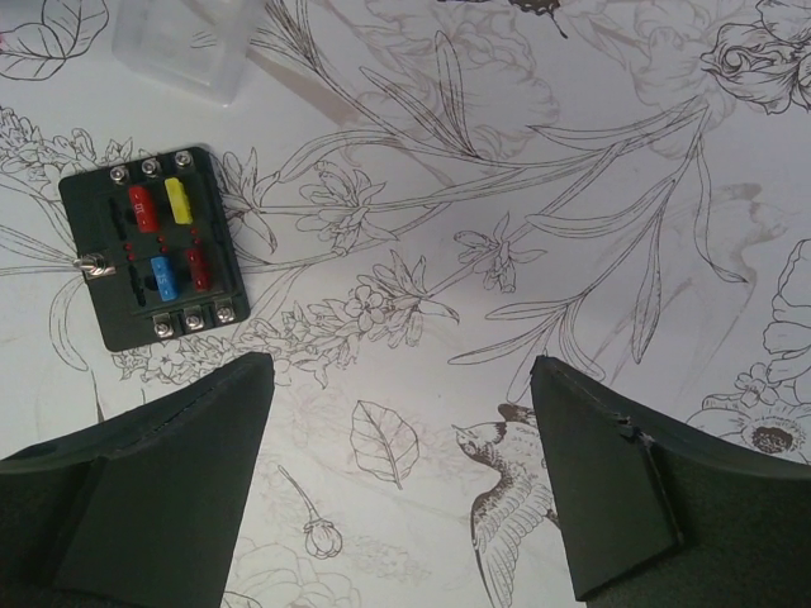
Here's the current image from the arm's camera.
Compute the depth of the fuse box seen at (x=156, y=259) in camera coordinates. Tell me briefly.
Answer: Somewhere near 21.2 cm.
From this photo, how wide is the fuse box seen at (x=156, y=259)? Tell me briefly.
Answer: Around 7.0 cm, I'd say.
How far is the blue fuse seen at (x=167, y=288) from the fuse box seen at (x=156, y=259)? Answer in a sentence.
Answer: That's roughly 1.3 cm.
